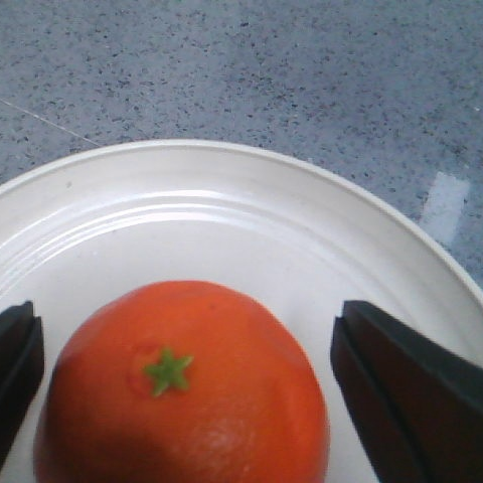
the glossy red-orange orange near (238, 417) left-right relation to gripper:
right
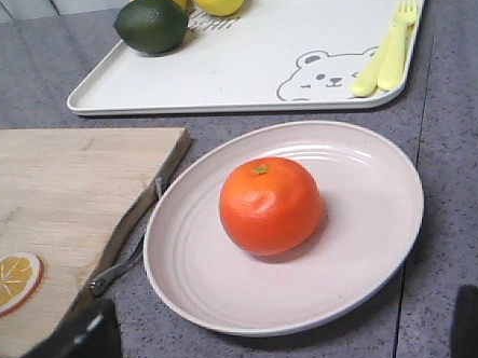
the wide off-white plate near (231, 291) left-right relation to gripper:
left
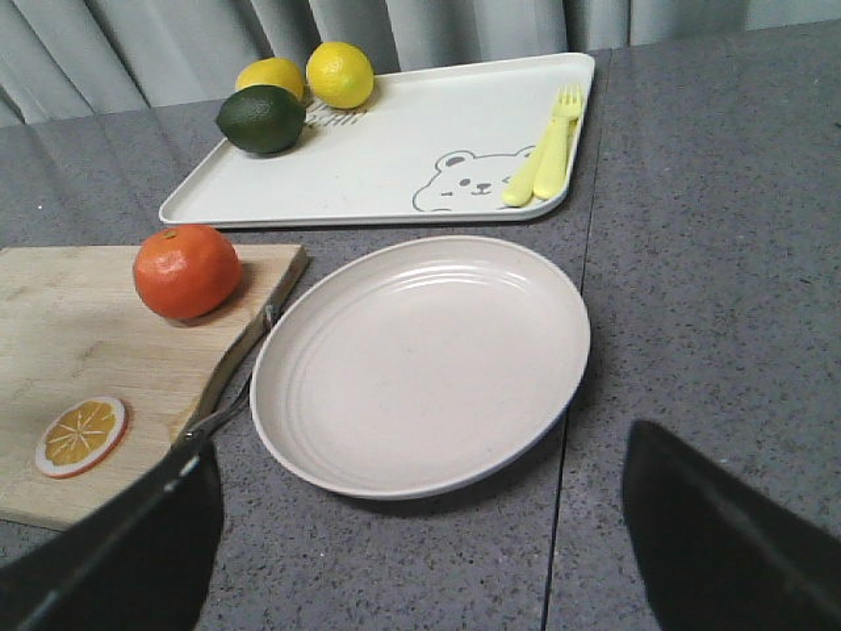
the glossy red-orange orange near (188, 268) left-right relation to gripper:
left
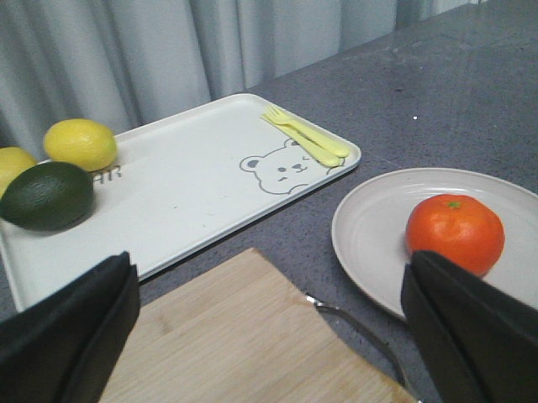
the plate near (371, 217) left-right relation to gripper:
right
